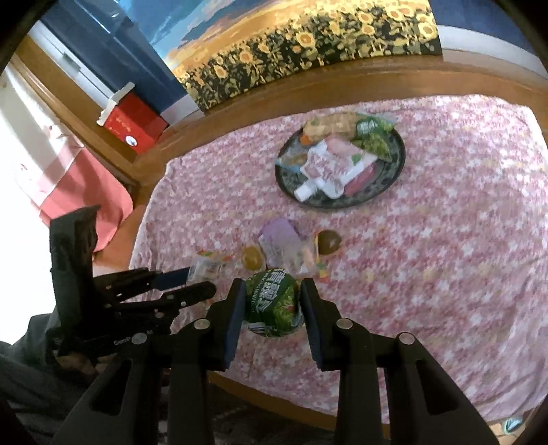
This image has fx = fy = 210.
1. Could you estimate how far the green snack bag at (272, 301) is from the camera? Reply in plain English.
Close to 0.107 meters.
2. At what distance from the camera does the point at (162, 288) appear? Reply in plain English.
The camera is 0.204 meters from the point at (162, 288).
3. Find the depth of the point at (258, 84). Reply in plain English.
The point at (258, 84) sits about 0.326 meters away.
4. is the point at (240, 143) nearer to camera compared to the point at (387, 87)
(Y/N)
N
